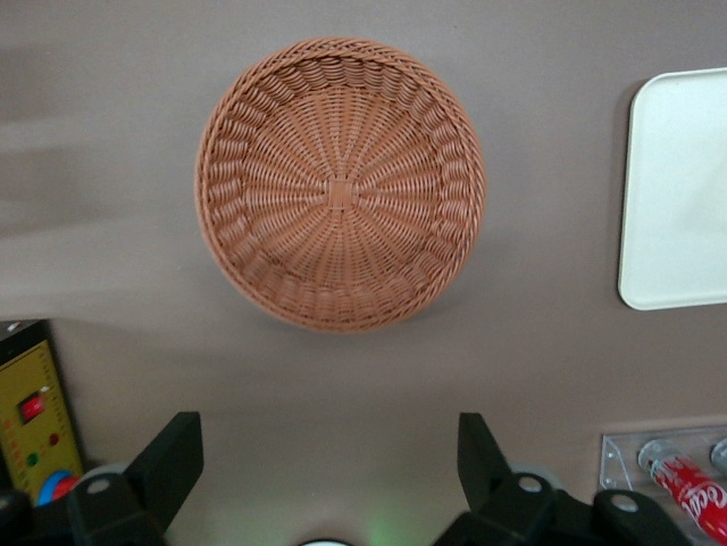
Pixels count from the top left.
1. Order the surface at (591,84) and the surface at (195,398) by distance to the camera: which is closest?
the surface at (591,84)
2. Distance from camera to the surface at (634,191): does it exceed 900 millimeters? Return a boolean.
false
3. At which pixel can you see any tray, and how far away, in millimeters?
(682,193), 501 millimeters
